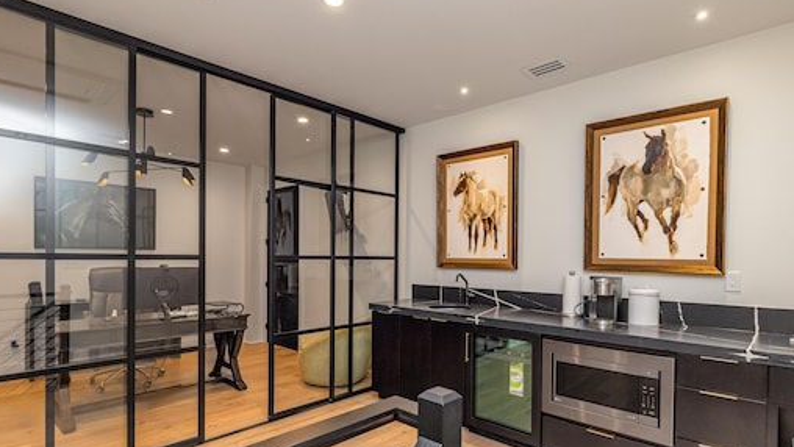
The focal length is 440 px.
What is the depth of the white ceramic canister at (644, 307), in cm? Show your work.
Edges: (644, 288), (644, 326)
True size ≈ 24.5 cm
Size in pixels = 326 - 288 = 38 px
Distance from the camera = focal length × true size / size in pixels = 440 × 24.5 / 38 = 283.7 cm
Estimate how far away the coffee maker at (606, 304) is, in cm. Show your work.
Edges: (607, 275), (601, 326)
True size ≈ 34.2 cm
Size in pixels = √((607 - 601)² + (326 - 275)²) = 51 px
Distance from the camera = focal length × true size / size in pixels = 440 × 34.2 / 51 = 295.1 cm
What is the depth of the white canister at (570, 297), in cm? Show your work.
Edges: (572, 270), (571, 318)
True size ≈ 34.7 cm
Size in pixels = √((572 - 571)² + (318 - 270)²) = 48 px
Distance from the camera = focal length × true size / size in pixels = 440 × 34.7 / 48 = 318.1 cm
